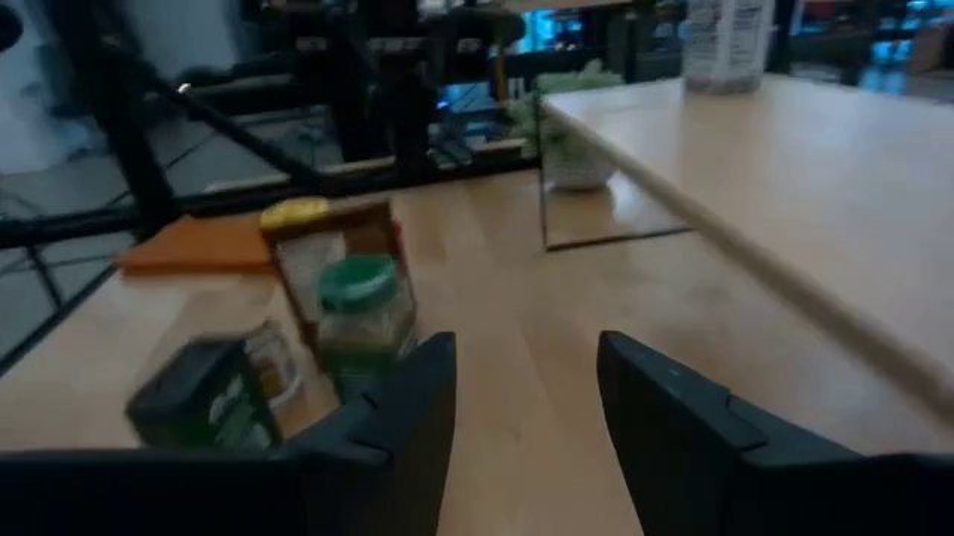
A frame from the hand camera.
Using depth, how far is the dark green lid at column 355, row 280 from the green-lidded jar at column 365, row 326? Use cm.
2.5cm
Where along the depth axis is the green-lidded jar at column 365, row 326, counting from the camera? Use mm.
251mm
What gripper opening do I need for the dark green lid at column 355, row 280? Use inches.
1.6in
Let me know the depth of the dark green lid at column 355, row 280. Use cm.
24.8cm
